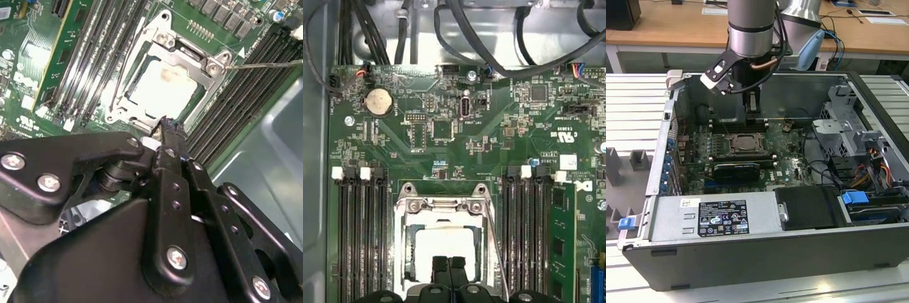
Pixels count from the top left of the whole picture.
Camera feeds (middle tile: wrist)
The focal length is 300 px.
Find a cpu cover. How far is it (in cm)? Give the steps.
Location: (441, 205)
Endpoints: (393, 239), (496, 241)
Span in pixels = sqrt((496 - 393)^2 + (241 - 239)^2) = 103 px
Real span: about 7.8 cm
Distance = focal length * real span / span in pixels = 300 * 7.8 / 103 = 22.7 cm
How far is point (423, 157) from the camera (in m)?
0.23
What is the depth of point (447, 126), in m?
0.23
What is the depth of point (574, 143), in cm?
22.7
